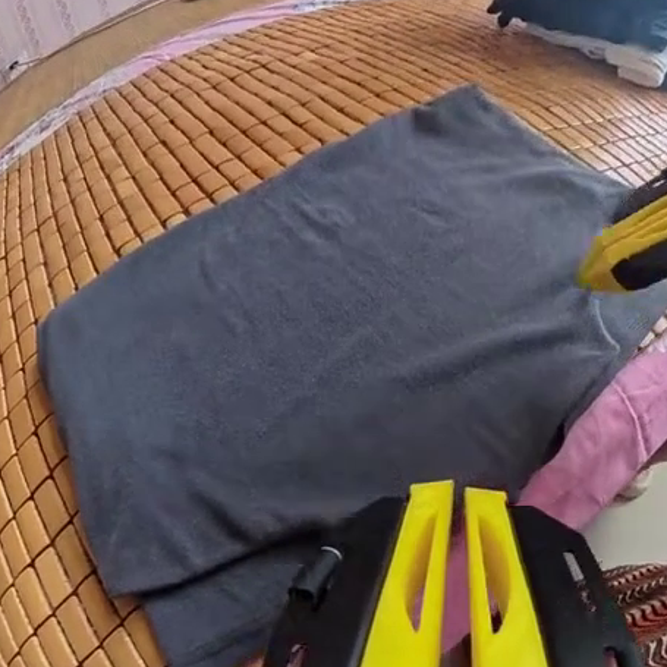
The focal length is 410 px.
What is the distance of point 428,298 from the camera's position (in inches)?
12.65

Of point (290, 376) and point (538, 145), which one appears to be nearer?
point (290, 376)

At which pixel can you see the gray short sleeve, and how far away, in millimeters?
[330,308], 329 millimeters

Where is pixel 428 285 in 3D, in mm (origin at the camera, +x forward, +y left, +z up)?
(328, -73, 40)

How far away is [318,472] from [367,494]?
35 millimetres

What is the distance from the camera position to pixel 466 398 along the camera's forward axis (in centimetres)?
27.1

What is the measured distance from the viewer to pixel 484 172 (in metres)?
0.399

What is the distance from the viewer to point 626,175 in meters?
0.409

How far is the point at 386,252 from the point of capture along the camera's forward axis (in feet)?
1.157

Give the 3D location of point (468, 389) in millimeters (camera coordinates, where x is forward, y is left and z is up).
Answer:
(274, -92, -36)

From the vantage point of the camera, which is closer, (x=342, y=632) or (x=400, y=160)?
(x=342, y=632)

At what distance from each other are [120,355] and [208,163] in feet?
0.886

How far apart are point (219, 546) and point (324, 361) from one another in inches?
5.69

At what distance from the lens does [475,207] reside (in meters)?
0.373

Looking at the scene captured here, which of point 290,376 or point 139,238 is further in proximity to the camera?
point 139,238

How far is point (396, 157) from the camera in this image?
42.8cm

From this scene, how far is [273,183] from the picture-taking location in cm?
43.0

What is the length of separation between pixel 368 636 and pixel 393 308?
27.2 centimetres
